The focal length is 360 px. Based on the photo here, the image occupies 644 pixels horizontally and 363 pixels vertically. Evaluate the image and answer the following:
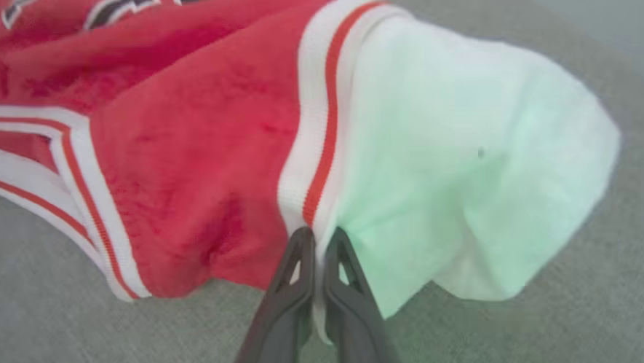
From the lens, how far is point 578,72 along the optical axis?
0.218m

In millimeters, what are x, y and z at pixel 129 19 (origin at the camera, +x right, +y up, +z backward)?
(-78, 65, -140)

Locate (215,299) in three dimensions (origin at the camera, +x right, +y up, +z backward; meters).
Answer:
(-0.046, -0.051, -0.155)

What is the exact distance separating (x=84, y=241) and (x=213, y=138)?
0.089 meters

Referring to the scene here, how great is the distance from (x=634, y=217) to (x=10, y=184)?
11.95 inches

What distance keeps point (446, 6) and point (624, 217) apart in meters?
0.156

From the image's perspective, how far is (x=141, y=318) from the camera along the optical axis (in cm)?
15.3

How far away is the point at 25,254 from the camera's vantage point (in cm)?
16.2

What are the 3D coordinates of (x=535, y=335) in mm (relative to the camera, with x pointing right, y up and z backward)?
(91, -66, -155)

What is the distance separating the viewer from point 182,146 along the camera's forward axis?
0.123 m

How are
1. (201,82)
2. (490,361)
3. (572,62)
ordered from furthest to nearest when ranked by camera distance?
(572,62) > (490,361) > (201,82)

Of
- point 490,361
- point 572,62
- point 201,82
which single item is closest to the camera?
point 201,82

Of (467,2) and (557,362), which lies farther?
(467,2)

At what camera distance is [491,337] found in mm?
153

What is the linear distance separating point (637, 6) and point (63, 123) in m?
0.433

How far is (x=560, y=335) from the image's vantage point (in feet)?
0.509

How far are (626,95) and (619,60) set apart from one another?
28 mm

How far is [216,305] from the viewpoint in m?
0.154

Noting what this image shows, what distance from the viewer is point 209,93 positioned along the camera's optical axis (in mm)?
120

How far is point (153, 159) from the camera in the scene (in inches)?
4.90

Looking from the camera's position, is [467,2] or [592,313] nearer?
[592,313]

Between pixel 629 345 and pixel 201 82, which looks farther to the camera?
pixel 629 345

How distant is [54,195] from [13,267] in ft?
0.128
